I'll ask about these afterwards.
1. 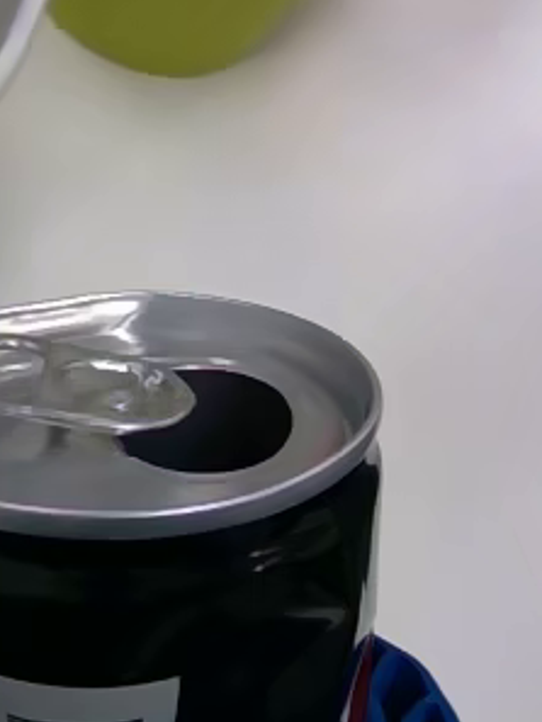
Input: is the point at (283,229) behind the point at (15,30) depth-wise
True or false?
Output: True.
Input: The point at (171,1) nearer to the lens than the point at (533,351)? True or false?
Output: True.
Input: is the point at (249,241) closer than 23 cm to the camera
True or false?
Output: False.
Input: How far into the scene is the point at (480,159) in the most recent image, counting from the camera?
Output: 59.8 cm.
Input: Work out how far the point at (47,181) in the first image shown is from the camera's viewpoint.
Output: 46.6 cm.
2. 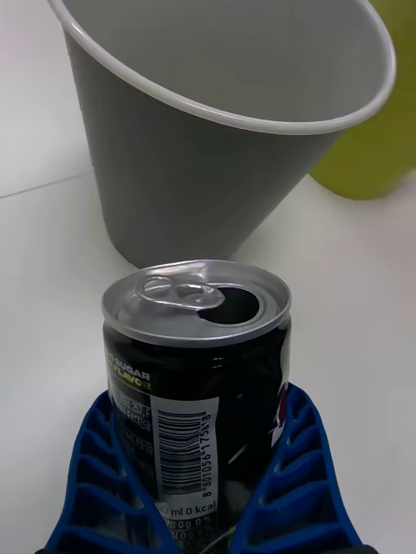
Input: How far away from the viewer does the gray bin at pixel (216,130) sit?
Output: 16.2 cm.
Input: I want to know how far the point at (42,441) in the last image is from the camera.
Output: 27.7 cm.
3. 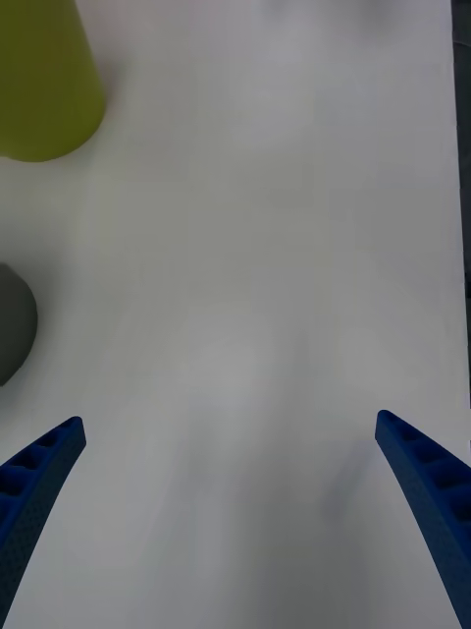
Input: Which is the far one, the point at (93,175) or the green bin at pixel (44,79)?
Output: The point at (93,175).
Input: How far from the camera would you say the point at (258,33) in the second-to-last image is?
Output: 29.3 cm.
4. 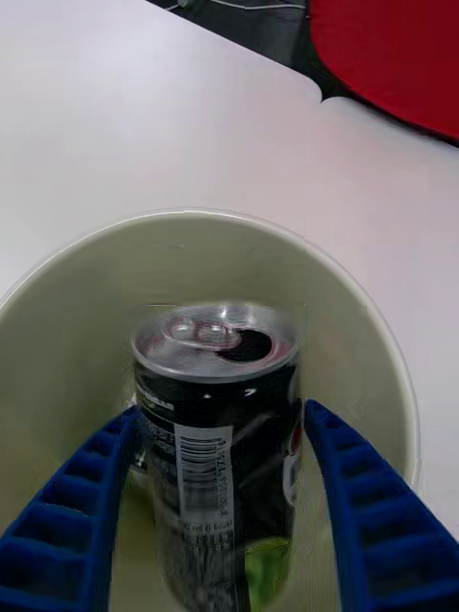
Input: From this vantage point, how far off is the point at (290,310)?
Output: 23.4 cm.
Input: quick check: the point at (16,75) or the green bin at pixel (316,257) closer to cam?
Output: The green bin at pixel (316,257).
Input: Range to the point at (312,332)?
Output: 23.2 cm.
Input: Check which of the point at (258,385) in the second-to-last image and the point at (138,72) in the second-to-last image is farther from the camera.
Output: The point at (138,72) in the second-to-last image.
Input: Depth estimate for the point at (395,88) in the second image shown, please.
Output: 33.5 cm.
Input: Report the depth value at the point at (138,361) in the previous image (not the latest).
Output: 38.3 cm.
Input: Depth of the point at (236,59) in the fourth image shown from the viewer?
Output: 55.9 cm.
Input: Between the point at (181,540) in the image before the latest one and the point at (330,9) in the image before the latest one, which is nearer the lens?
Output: The point at (181,540) in the image before the latest one.
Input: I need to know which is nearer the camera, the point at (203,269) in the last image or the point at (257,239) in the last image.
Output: The point at (257,239) in the last image.
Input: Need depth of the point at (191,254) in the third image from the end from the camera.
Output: 31.0 cm.
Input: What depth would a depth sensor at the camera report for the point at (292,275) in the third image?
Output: 40.5 cm.
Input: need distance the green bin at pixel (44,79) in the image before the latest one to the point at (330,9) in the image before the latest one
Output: 39.5 cm.
